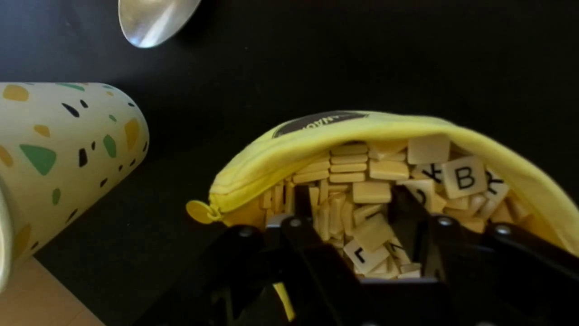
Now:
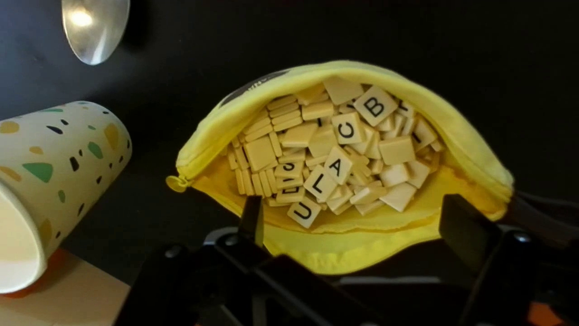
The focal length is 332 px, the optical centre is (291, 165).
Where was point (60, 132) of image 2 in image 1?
[77, 115]
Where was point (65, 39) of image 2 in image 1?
[115, 10]
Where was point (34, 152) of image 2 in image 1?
[39, 133]
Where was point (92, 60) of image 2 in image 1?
[141, 42]
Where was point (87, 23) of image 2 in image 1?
[149, 0]
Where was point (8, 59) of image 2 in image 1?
[36, 17]
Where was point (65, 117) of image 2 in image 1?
[86, 98]
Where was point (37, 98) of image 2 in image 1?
[54, 68]
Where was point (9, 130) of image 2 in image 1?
[16, 96]
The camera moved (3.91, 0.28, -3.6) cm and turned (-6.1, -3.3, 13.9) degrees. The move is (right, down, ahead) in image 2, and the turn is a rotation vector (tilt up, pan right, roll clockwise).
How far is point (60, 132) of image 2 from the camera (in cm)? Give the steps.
In image 1: (77, 115)
Lens distortion: small
Without the rotation = (77, 115) rotated by (6.1, 3.3, -13.9) degrees = (91, 131)
Shift in x = 91 − 60 = 31 px
Pixels from centre = 91 − 291 = -200 px
Depth = (focal length × move right − pixels from centre × move ahead) / shift = (332 × 3.91 − (-200) × (-3.6)) / 31 = (1298.12 − 720) / 31 = 578.12 / 31 = 18.6 cm
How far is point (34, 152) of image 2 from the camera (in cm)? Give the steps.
In image 1: (39, 133)
Lens distortion: small
Without the rotation = (39, 133) rotated by (6.1, 3.3, -13.9) degrees = (62, 157)
Shift in x = 62 − 34 = 28 px
Pixels from centre = 62 − 291 = -229 px
Depth = (focal length × move right − pixels from centre × move ahead) / shift = (332 × 3.91 − (-229) × (-3.6)) / 28 = (1298.12 − 824.4) / 28 = 473.72 / 28 = 16.9 cm
